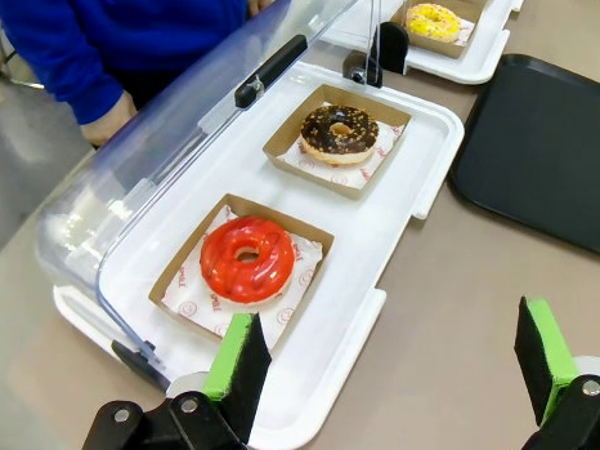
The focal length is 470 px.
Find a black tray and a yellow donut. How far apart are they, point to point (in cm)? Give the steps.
Black tray: at (551, 155), depth ≈ 59.4 cm
Yellow donut: at (434, 21), depth ≈ 74.8 cm
Offset across the image ≈ 26.7 cm
Depth offset = 74.8 − 59.4 = 15.4 cm
Straight-line distance = √(offset across the image² + depth offset²) = √(26.7² + 15.4²) = 30.8 cm
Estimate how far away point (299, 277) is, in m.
0.454
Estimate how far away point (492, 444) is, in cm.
35.6
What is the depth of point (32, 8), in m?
0.471
